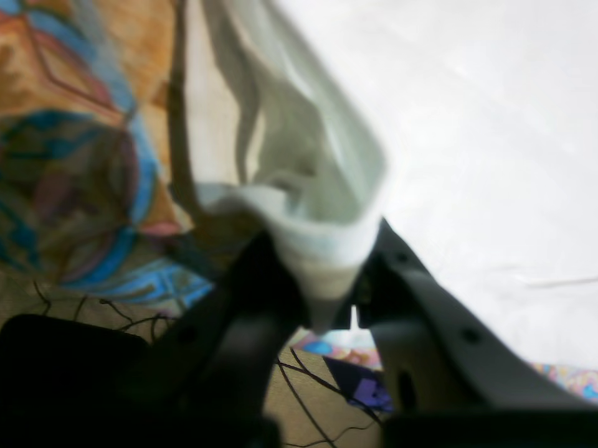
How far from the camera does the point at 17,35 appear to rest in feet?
0.31

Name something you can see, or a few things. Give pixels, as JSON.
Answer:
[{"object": "floor", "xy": [306, 399]}, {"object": "white T-shirt", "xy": [493, 156]}]

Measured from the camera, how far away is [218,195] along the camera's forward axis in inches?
4.24

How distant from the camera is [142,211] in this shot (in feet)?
0.36

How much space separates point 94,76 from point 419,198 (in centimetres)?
11.6

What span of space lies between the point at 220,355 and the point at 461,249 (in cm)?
12.6

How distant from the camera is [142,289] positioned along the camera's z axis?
0.12m

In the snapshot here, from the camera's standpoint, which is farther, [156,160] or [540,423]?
[156,160]

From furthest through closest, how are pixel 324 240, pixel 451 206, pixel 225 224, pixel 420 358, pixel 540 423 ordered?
pixel 451 206 > pixel 225 224 > pixel 324 240 > pixel 420 358 > pixel 540 423

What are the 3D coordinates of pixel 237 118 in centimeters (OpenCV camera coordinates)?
(-1.8, -3.1, 10.4)

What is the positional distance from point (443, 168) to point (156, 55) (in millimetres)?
111

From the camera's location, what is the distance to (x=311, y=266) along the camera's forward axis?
0.298 ft

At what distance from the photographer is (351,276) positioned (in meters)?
0.09

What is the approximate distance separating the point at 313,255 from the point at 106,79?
0.07 meters

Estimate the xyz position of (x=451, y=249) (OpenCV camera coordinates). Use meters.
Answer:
(0.070, 0.012, 0.149)

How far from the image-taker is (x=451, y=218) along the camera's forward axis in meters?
0.14

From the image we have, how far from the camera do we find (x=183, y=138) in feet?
0.35

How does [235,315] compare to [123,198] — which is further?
[123,198]
